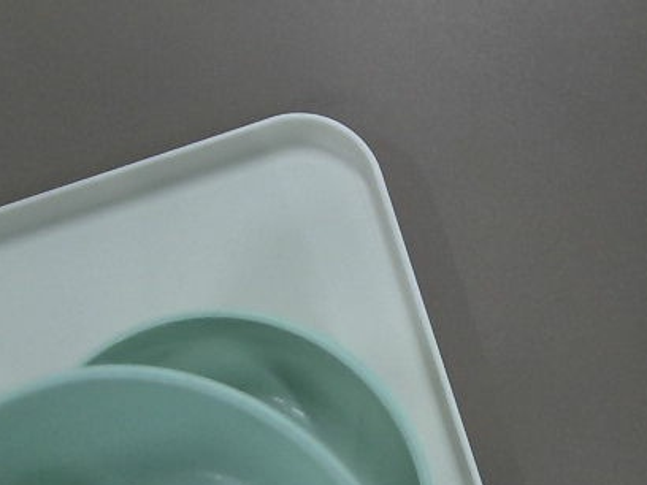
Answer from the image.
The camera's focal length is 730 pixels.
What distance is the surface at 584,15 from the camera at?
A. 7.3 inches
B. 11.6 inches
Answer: B.
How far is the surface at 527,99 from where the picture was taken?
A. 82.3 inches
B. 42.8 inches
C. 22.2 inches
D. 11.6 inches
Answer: D.
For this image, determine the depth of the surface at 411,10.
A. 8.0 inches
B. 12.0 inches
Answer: B.
